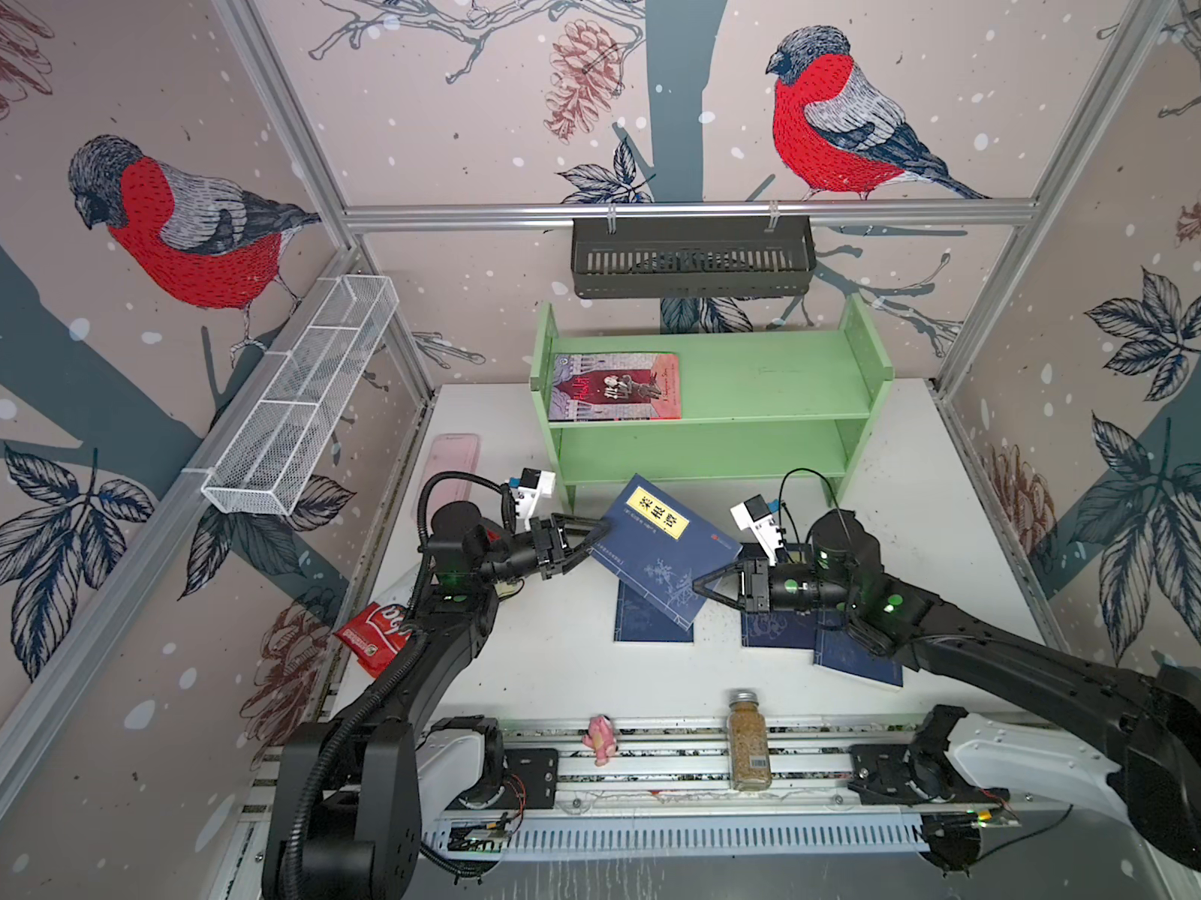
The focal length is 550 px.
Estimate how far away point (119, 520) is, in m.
0.58
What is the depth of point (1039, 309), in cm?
97.6
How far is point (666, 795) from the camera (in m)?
0.73
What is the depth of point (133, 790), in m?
0.59
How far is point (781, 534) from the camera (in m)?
0.70
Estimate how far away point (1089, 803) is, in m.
0.50
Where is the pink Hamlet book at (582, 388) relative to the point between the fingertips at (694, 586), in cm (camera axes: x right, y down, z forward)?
-16.3, -26.9, 12.7
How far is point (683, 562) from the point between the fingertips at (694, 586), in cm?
3.4
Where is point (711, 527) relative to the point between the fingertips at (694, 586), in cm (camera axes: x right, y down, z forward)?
2.3, -7.3, 1.6
